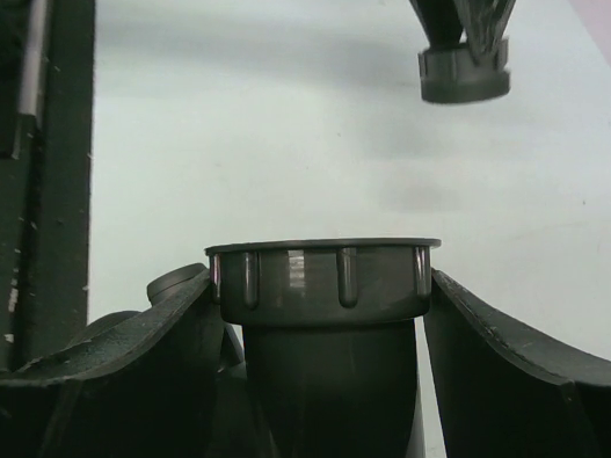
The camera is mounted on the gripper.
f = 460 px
Prompt: How far does the surface at (60, 271) lie from the point of view of this shot? Report lengths in millimeters.
Response: 322 millimetres

Prompt: i need the depth for the surface at (109, 440)
Report lengths in millimeters.
Response: 69 millimetres

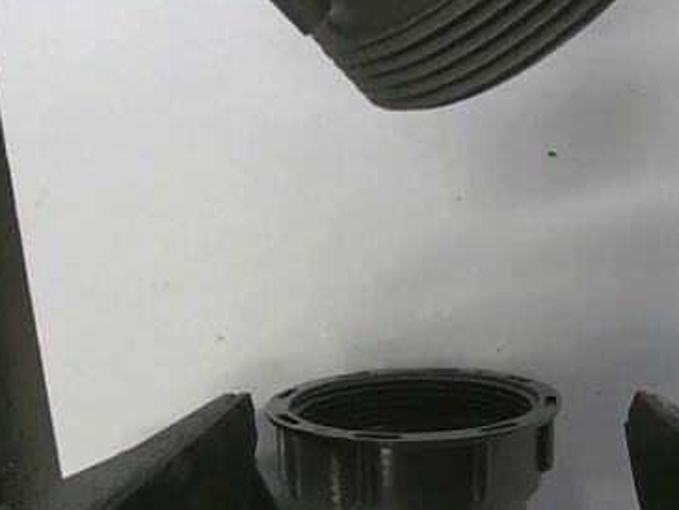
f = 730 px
Prompt: How far does the surface at (265, 200) lie from the point of view of this shot? Report lengths in millimeters.
Response: 223 millimetres

Prompt: i need the depth for the surface at (393, 56)
Report lengths in millimeters.
Response: 98 millimetres

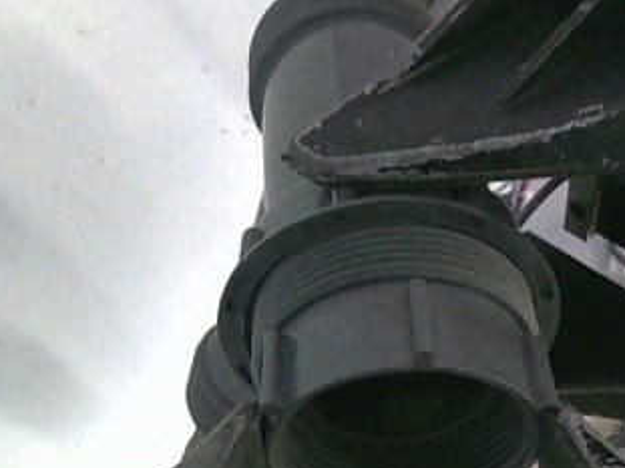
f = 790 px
Prompt: How far does the surface at (181, 418) lie from the point of view of this shot? Report lengths in millimeters.
Response: 337 millimetres

Prompt: i need the depth for the surface at (242, 1)
Report lengths in millimeters.
Response: 405 millimetres

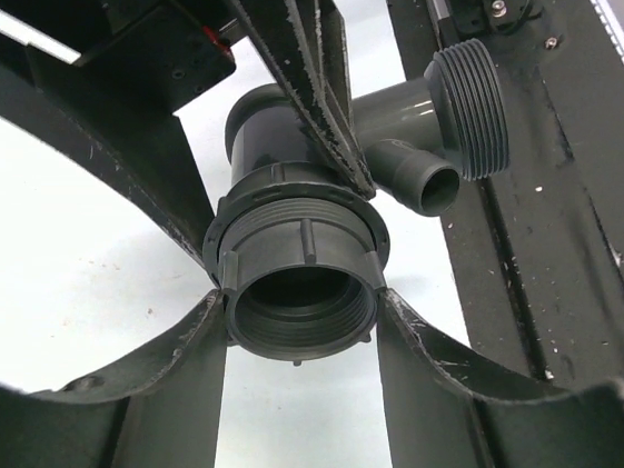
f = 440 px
Prompt: How far does the surface at (178, 87) lie from the point of view of this shot? Report lengths in millimeters.
Response: 182 millimetres

Prompt: i need the depth for the surface at (488, 7)
Report lengths in millimeters.
Response: 371 millimetres

